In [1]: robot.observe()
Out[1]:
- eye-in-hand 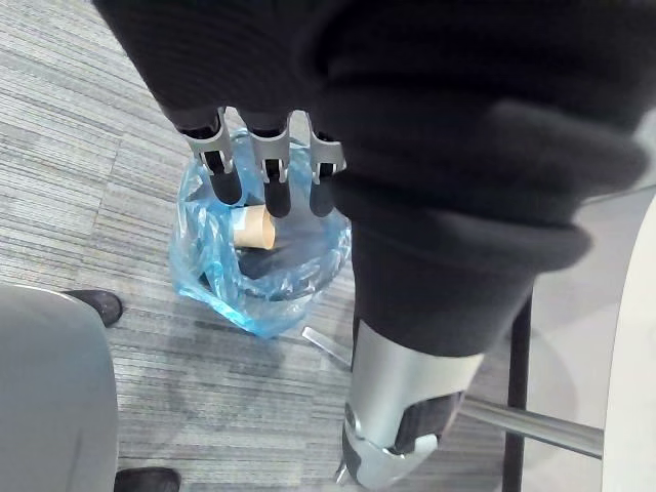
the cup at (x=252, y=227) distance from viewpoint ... 474mm.
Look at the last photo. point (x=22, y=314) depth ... 148mm.
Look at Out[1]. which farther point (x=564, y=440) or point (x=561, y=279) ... Point (x=561, y=279).
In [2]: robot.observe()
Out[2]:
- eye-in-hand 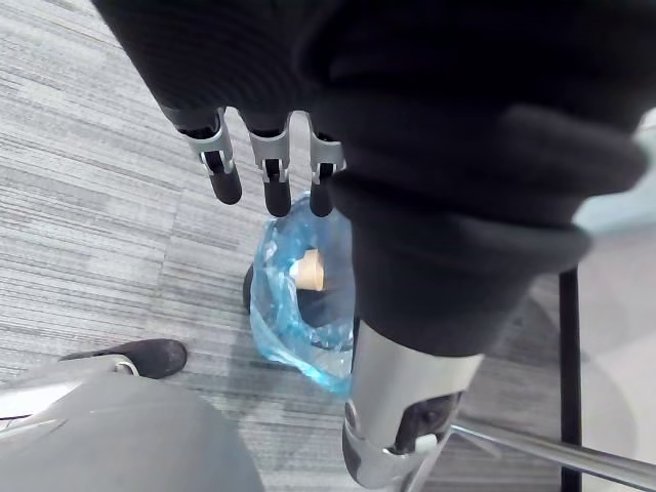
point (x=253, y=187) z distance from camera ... 625mm.
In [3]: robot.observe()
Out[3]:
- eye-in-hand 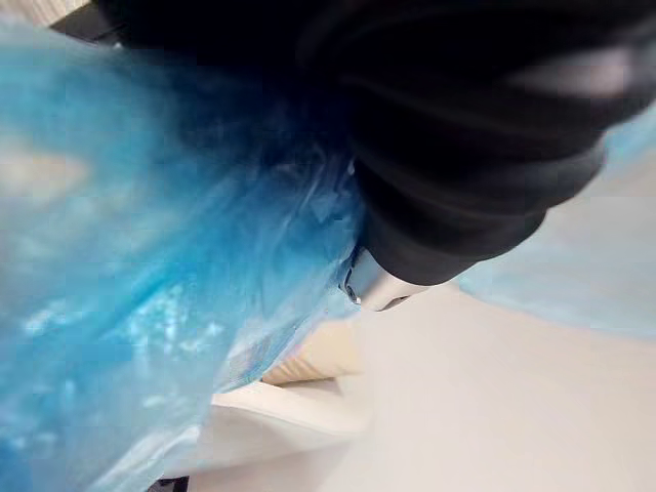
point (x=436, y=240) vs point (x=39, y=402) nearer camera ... Point (x=39, y=402).
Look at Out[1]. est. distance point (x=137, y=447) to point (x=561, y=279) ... 1072mm.
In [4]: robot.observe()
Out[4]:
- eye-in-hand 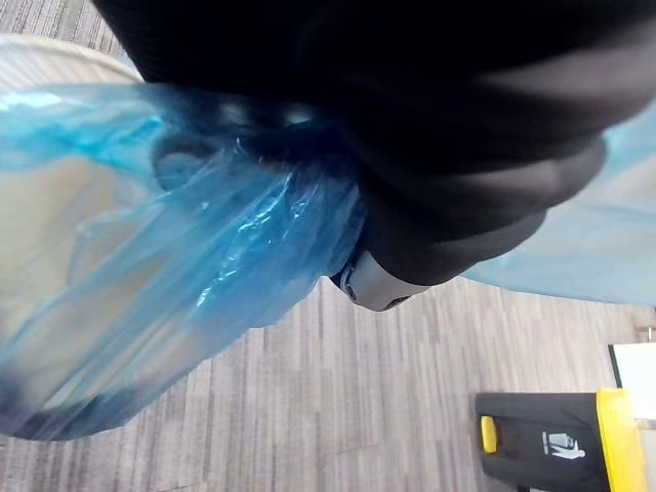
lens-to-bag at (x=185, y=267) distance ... 104mm.
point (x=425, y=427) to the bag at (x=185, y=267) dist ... 1163mm.
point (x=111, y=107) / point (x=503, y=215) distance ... 115mm.
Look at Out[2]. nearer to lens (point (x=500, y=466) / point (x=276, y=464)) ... Point (x=276, y=464).
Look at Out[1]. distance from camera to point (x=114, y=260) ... 508mm.
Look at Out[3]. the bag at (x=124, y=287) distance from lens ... 60mm.
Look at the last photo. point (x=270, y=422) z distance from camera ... 692mm.
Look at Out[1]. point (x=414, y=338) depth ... 80mm.
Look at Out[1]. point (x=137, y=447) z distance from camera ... 496mm.
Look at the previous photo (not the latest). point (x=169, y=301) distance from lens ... 65mm.
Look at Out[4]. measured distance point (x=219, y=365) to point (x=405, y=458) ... 676mm.
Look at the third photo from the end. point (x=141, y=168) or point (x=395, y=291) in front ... Point (x=395, y=291).
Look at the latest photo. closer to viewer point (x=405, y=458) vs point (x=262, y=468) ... Point (x=262, y=468).
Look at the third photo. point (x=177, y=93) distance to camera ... 65mm.
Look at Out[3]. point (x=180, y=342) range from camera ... 67mm.
